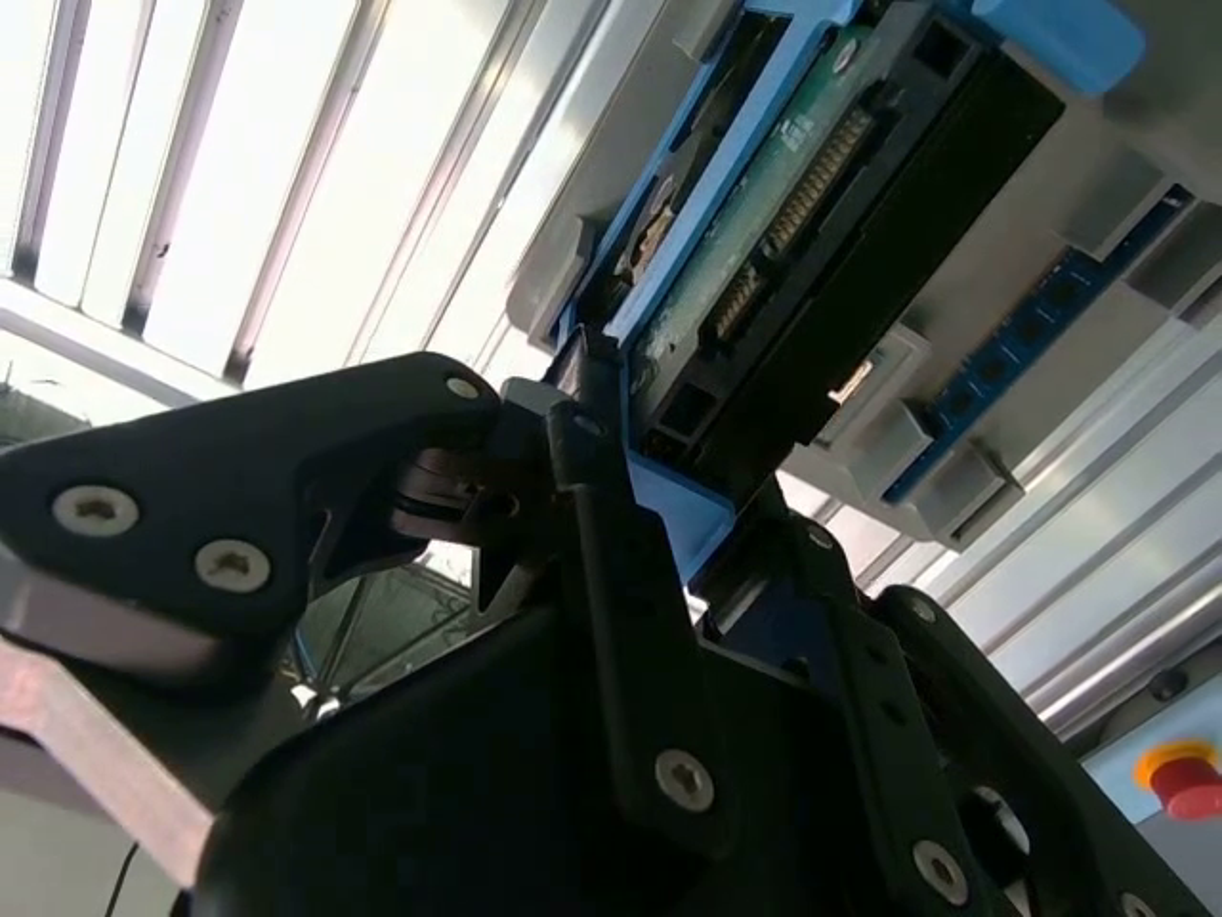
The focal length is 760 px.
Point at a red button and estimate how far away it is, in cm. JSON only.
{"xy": [1186, 784], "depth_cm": 34.0}
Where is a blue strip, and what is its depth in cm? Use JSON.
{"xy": [1075, 281], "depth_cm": 24.6}
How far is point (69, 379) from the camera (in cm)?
29.8
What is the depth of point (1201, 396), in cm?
29.4
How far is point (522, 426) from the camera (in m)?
0.115
